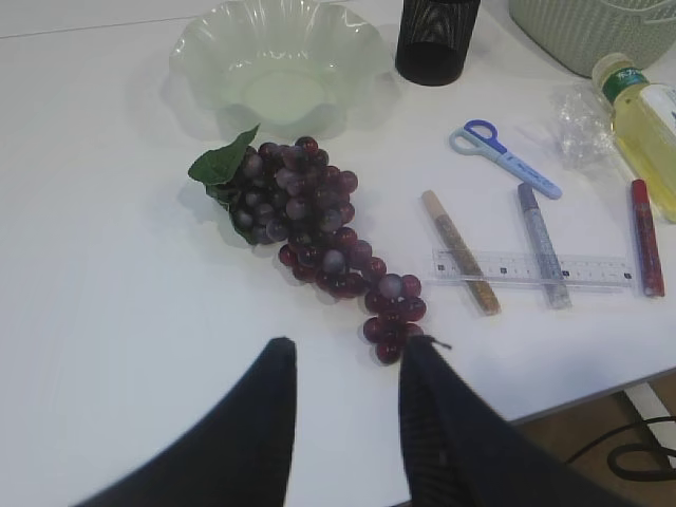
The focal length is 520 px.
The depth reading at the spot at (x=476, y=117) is five hundred sixty-six millimetres.
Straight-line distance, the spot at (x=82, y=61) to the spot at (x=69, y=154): one hundred fifty-eight millimetres.
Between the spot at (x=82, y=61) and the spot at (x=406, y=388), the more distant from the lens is the spot at (x=82, y=61).
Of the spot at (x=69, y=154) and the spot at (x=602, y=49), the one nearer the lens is the spot at (x=69, y=154).
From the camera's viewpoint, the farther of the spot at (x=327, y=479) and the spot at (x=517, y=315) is the spot at (x=517, y=315).
